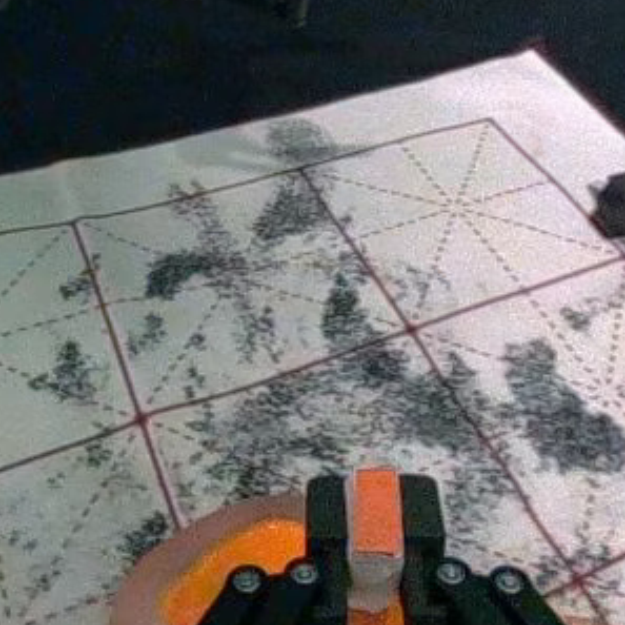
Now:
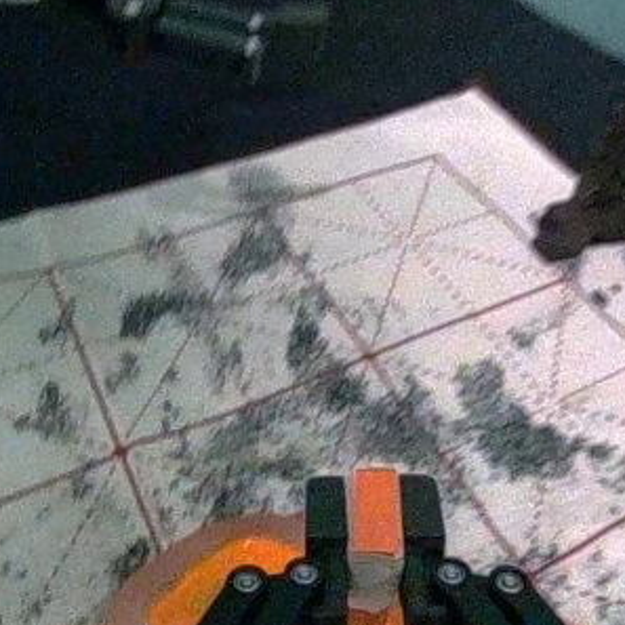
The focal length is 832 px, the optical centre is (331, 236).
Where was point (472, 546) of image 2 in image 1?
[516, 542]
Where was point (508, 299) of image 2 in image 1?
[562, 276]
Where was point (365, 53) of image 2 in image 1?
[416, 8]
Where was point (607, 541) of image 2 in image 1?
out of view
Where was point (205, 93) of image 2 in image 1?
[245, 43]
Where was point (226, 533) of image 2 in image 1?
[249, 513]
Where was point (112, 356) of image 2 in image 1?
[136, 316]
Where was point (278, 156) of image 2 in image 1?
[320, 112]
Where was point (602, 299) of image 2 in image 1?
out of view
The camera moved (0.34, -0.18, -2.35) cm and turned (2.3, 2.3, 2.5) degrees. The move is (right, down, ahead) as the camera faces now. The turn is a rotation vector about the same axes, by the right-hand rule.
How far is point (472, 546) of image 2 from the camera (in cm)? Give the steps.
In image 1: (516, 542)
Lens distortion: small
Without the rotation = (516, 542) rotated by (-2.3, -2.3, -2.5) degrees = (498, 570)
Disparity in x = 498 − 472 = 26 px
Pixels from centre = 498 − 331 = 167 px
Depth = (focal length × move right − pixels from centre × move ahead) / disparity = (832 × 0.34 − 167 × (-2.35)) / 26 = (282.88 − (-392.45)) / 26 = 675.33 / 26 = 26.0 cm
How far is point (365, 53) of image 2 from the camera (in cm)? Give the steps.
In image 1: (416, 8)
Lens distortion: small
Without the rotation = (416, 8) rotated by (-2.3, -2.3, -2.5) degrees = (373, 41)
Disparity in y = 41 − 53 = -12 px
Pixels from centre = 41 − 236 = -195 px
Depth = (focal length × move down − pixels from centre × move ahead) / disparity = (832 × (-0.18) − (-195) × (-2.35)) / (-12) = (-149.76 − 458.25) / (-12) = -608.01 / (-12) = 50.7 cm
